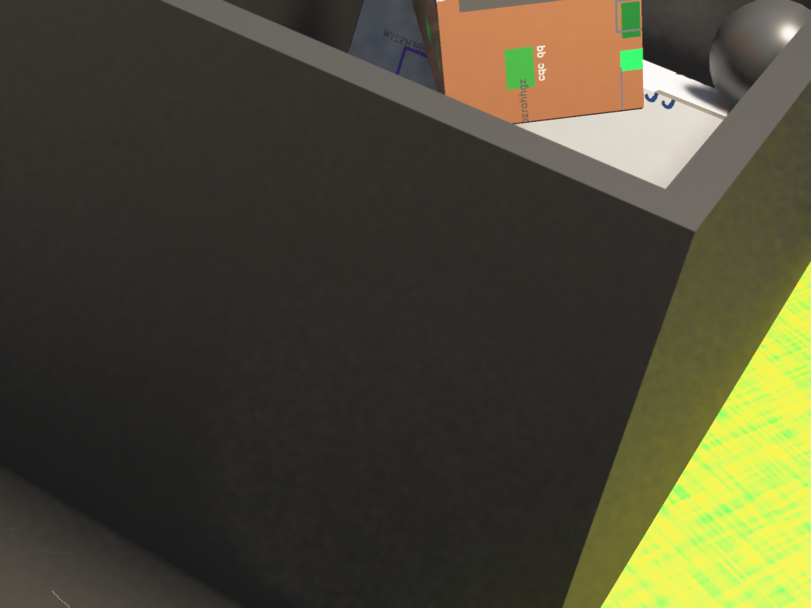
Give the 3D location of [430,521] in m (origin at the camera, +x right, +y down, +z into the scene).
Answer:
(0.008, 0.067, 0.442)

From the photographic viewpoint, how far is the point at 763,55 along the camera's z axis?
0.65 metres

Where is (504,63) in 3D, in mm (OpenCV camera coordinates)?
(36, -87, 519)

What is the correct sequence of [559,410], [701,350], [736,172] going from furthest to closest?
[701,350], [559,410], [736,172]

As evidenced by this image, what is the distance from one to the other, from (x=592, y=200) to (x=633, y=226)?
0.039 ft

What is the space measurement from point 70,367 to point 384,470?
4.93 inches

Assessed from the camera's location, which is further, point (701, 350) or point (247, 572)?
point (247, 572)

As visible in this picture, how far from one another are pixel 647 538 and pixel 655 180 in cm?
18.6

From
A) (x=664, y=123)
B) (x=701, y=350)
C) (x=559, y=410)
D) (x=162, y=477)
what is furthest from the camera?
(x=664, y=123)

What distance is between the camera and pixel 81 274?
0.47 meters

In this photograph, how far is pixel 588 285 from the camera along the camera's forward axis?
36.9cm

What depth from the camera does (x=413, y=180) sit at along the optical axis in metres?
0.38

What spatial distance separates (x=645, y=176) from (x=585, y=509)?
0.30 m

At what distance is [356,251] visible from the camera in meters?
0.40

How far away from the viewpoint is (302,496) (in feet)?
1.53

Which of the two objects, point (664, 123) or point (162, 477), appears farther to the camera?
point (664, 123)

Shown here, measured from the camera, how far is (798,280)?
0.73 m

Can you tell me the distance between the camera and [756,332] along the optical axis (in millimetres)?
637

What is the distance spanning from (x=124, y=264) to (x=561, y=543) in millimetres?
163

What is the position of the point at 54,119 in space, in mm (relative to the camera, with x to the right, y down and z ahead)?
(-108, -57, 438)

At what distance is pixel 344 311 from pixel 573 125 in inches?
11.83

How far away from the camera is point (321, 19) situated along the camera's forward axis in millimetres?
781
